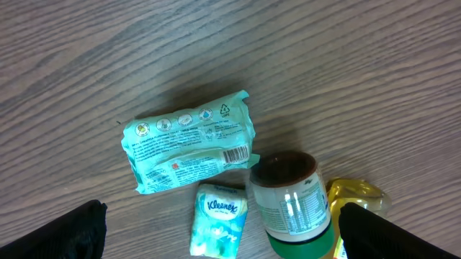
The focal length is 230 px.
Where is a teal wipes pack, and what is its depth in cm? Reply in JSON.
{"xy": [221, 207], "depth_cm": 23.1}
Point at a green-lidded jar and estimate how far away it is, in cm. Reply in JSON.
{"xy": [285, 178], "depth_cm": 20.1}
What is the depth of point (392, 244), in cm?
6.6
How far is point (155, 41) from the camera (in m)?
0.214
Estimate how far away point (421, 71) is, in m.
0.243
